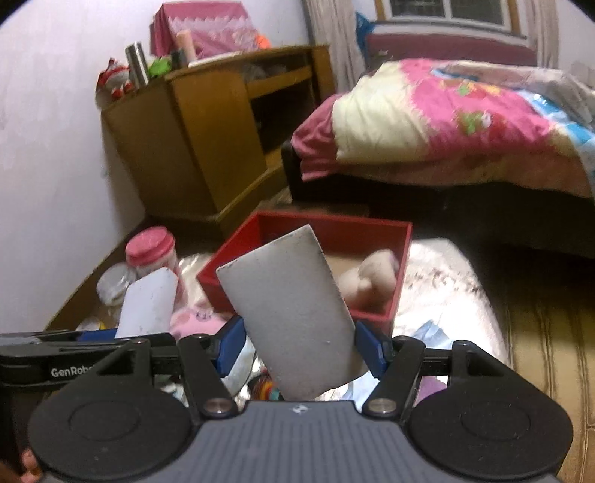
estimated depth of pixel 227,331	4.2 inches
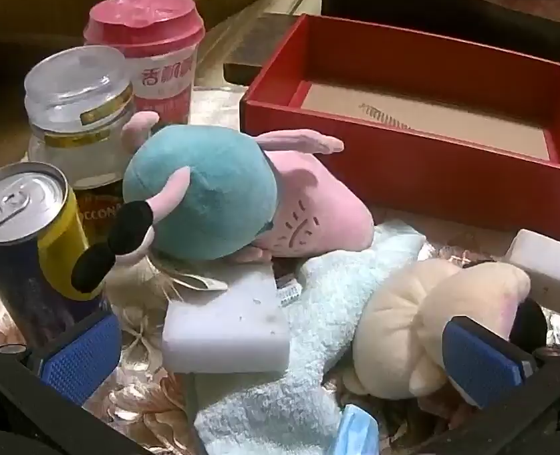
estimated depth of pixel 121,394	10.1 inches
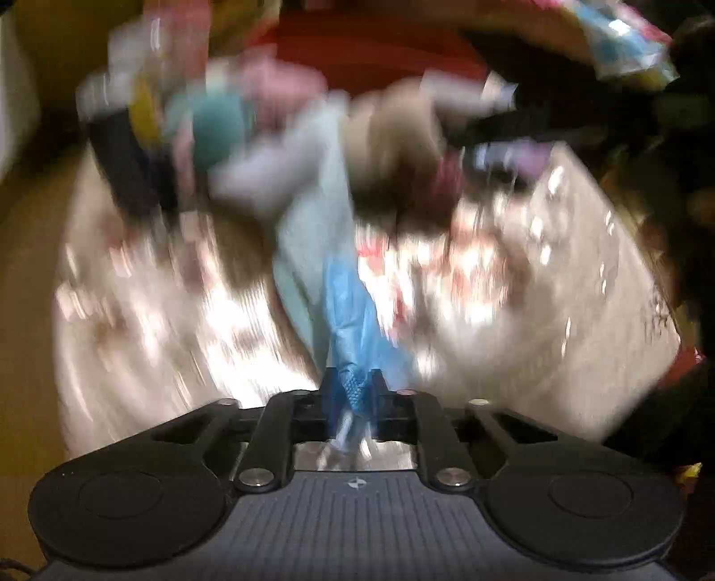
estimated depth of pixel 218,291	8.5 inches
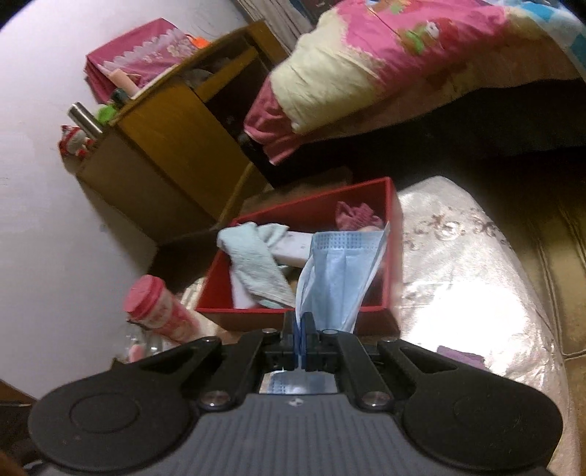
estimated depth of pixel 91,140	31.4 inches
